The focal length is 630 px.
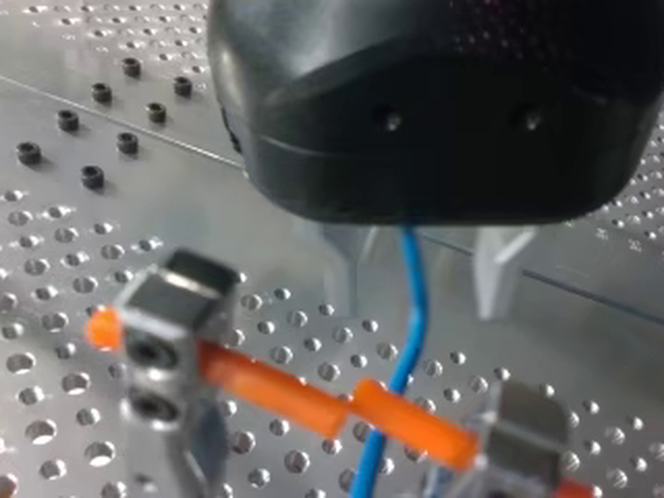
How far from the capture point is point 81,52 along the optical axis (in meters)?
0.365

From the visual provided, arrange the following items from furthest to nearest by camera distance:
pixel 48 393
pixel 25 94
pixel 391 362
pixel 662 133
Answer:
pixel 662 133 → pixel 25 94 → pixel 391 362 → pixel 48 393

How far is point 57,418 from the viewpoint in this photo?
20.9 centimetres

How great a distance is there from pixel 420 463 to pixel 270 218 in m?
0.136

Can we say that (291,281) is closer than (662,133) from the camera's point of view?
Yes

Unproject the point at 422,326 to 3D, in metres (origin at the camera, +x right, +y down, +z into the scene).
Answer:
(0.039, 0.033, 0.267)

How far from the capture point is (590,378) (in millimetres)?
274

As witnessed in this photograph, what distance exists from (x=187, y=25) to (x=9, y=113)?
137mm

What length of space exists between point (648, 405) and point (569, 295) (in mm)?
64

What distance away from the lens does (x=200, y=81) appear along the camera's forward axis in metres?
0.370

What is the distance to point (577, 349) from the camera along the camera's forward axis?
0.937ft

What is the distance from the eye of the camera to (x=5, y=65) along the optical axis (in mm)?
341

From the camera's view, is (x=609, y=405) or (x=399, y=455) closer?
(x=399, y=455)

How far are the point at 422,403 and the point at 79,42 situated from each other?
0.280 m

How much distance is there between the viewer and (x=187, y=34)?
1.325 ft

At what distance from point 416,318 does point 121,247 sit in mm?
128

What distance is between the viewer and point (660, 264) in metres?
0.343

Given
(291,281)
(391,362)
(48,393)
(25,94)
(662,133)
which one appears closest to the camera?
(48,393)

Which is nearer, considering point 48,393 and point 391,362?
point 48,393

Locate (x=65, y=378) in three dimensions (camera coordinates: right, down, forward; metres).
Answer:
(-0.091, 0.044, 0.221)

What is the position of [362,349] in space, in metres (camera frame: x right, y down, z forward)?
(0.012, 0.042, 0.259)

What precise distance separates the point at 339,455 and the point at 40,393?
4.01 inches

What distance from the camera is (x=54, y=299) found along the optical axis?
0.802 feet
